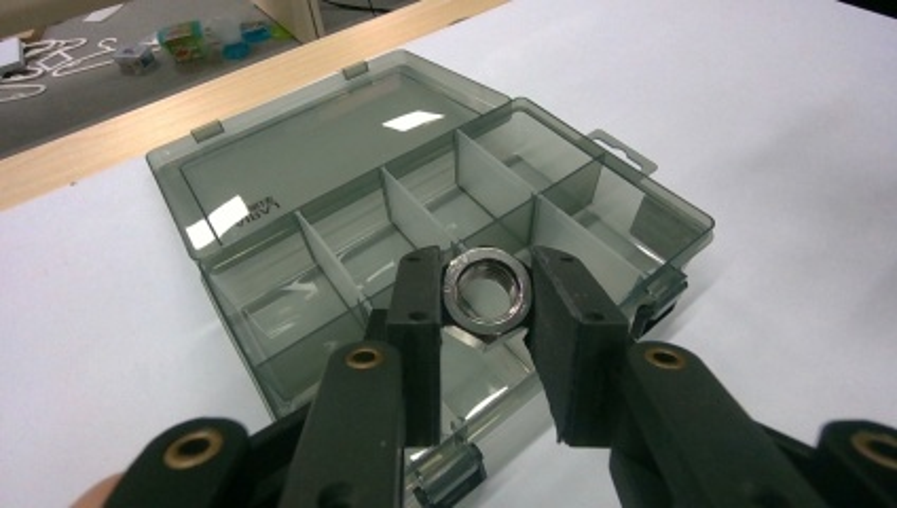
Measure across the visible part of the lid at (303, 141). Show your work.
Physical span ≈ 20.1 cm
Edge pixels: (169, 209), (448, 70)
Span in the image = √((448 − 169)² + (209 − 70)²) = 312 px
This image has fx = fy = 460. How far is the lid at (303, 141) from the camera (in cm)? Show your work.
Depth = focal length × physical span ÷ span in the image = 460 × 20.1 ÷ 312 = 29.6 cm
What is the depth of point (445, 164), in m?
0.263
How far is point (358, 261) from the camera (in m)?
0.247
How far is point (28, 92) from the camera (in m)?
1.568
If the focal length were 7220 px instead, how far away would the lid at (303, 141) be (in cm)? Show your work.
Depth = focal length × physical span ÷ span in the image = 7220 × 20.1 ÷ 312 = 465.1 cm
